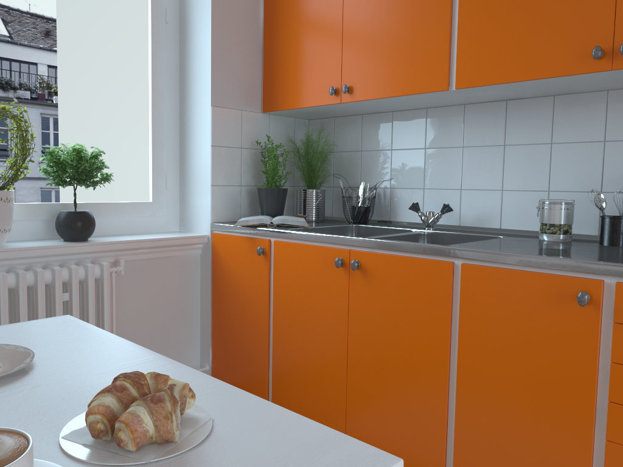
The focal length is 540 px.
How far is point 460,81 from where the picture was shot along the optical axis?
1982mm

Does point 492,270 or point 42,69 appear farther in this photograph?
point 42,69

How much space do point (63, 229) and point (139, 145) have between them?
0.59 meters

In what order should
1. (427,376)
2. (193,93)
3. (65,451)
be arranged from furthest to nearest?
(193,93) → (427,376) → (65,451)

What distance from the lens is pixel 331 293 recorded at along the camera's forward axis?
2.05m

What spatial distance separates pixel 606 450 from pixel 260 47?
2.22 metres

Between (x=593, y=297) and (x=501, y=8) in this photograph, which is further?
(x=501, y=8)

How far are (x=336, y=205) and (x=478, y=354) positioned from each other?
4.56 feet

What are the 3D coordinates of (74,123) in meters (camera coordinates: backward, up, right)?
(-2.33, 0.45, -0.96)

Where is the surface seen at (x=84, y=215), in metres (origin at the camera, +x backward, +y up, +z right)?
(-2.20, 0.05, -0.86)

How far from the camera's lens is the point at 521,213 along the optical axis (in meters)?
2.20

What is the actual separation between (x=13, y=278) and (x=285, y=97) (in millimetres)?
1436

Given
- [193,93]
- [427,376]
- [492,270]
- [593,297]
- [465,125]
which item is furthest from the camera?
[193,93]

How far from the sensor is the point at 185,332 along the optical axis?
262 centimetres

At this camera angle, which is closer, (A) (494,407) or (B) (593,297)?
(B) (593,297)

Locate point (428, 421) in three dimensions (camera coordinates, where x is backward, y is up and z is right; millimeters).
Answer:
(-1783, -641, 439)

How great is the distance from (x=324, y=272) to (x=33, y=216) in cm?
122

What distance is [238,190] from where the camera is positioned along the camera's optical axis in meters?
2.68

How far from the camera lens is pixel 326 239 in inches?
81.2

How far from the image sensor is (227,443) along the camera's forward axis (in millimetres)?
586

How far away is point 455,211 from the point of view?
2408mm

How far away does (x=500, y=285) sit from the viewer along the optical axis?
5.21 ft

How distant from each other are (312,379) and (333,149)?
1.28 metres
